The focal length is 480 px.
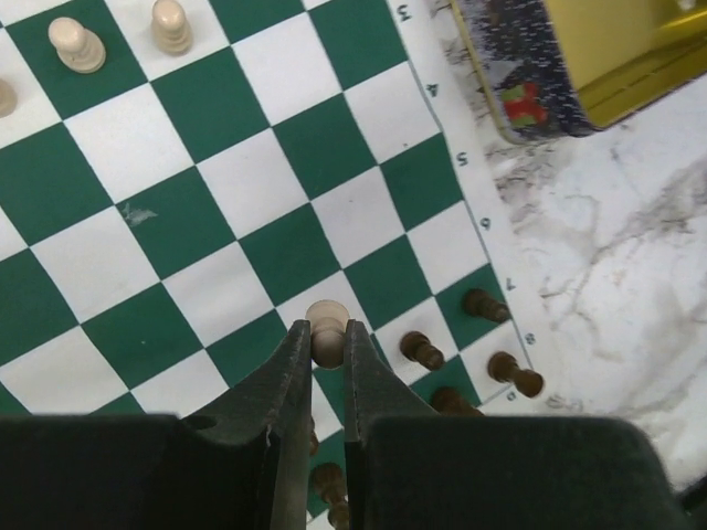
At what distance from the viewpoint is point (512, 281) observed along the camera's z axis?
0.865 ft

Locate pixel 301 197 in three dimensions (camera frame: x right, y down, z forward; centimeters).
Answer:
(-2.4, -3.1, 22.1)

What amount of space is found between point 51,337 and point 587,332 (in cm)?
28.3

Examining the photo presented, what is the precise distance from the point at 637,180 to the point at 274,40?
22.1 centimetres

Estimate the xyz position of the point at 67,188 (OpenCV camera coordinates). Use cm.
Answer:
(-11.6, -3.1, 19.3)

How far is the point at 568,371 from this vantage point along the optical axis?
289mm

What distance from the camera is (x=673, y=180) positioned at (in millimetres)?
290

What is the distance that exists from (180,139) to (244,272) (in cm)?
6.3

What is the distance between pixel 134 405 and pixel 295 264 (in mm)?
97

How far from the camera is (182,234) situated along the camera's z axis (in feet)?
0.684

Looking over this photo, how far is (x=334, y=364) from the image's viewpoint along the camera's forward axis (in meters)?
0.139

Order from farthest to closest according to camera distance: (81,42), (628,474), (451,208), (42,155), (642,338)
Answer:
(642,338), (451,208), (42,155), (81,42), (628,474)

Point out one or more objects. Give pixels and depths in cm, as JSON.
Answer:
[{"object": "cream pawn", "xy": [328, 329], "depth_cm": 14.2}]

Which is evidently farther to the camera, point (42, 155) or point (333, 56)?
point (333, 56)

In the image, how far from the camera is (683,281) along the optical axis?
0.306 meters

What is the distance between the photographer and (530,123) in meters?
0.222

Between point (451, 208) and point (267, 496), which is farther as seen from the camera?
point (451, 208)

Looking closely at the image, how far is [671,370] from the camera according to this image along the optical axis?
12.41 inches
